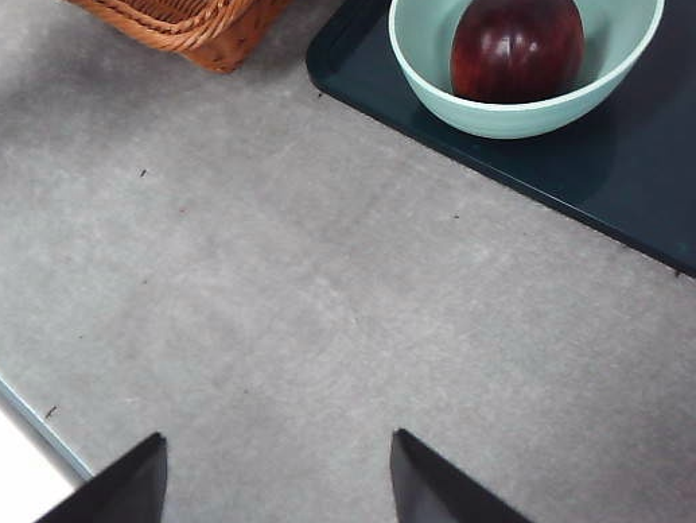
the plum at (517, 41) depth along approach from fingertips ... 0.196 m.
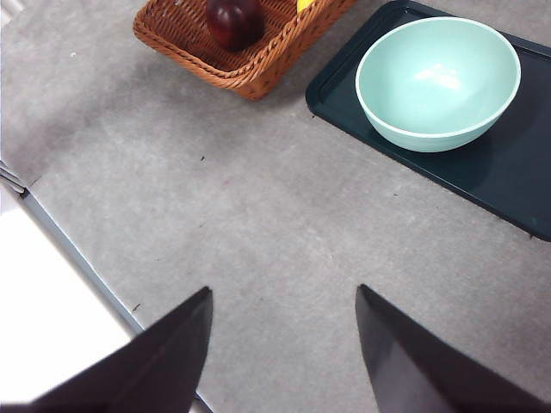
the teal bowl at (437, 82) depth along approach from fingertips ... 0.273 m.
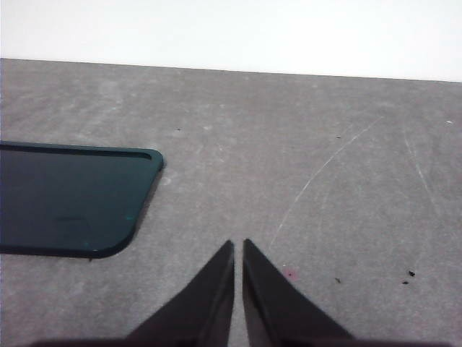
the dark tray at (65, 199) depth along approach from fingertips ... 0.181 m.
